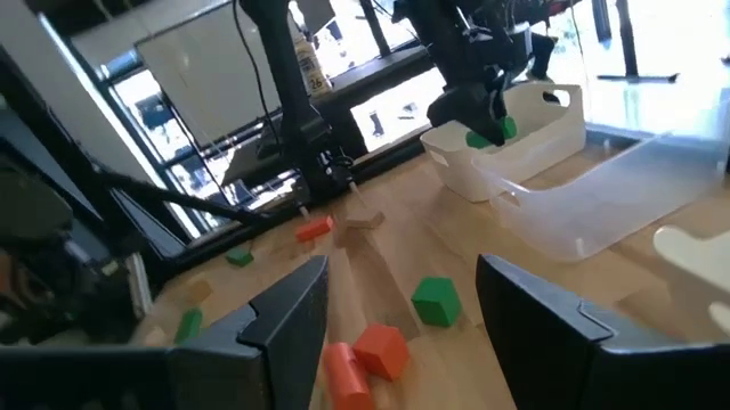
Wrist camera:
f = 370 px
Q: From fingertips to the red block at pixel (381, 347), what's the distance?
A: roughly 20.8 cm
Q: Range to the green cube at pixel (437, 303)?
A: roughly 31.5 cm
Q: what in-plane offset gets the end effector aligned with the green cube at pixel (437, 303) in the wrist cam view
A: right by 4.6 cm / down by 13.3 cm
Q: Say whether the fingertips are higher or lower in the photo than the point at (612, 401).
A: higher
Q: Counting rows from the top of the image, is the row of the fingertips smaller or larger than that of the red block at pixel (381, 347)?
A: smaller
